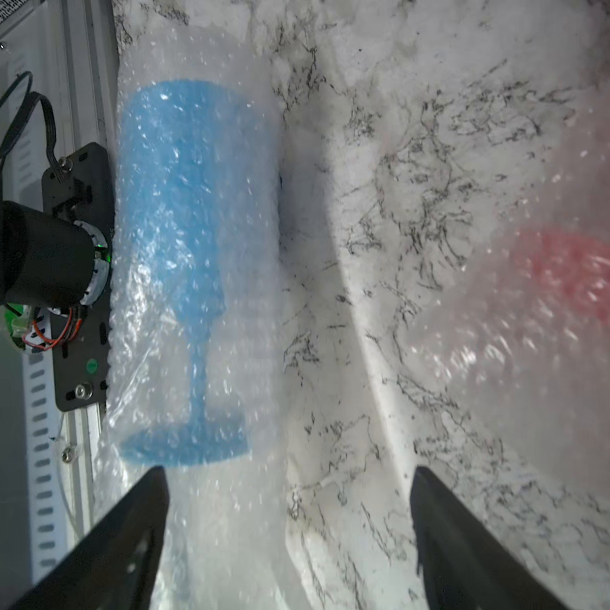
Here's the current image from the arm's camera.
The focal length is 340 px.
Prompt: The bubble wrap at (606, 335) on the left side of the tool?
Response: No

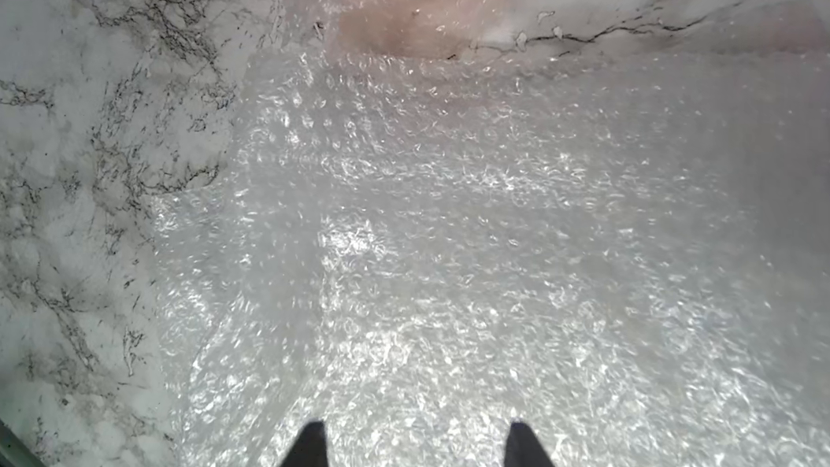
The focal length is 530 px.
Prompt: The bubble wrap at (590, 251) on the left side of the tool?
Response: No

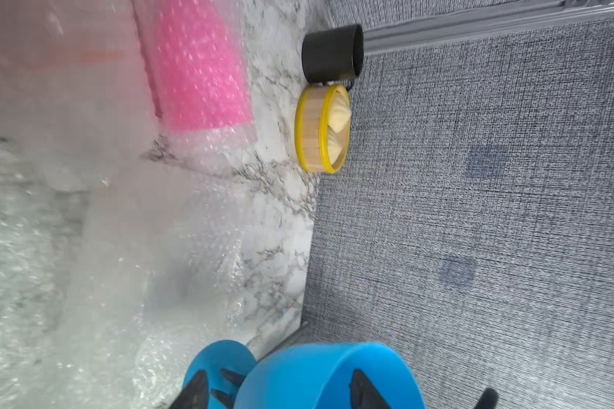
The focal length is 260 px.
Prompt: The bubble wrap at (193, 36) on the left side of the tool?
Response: Yes

